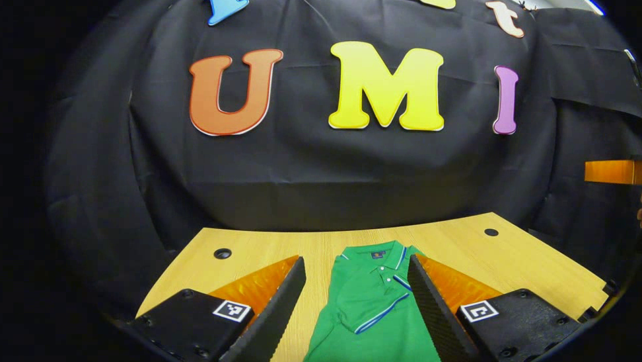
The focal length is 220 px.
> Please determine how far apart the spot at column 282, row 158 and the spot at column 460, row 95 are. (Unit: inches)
about 22.5 in
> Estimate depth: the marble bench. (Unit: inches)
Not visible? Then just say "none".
none
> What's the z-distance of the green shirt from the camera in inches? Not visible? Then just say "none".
about 10.2 in
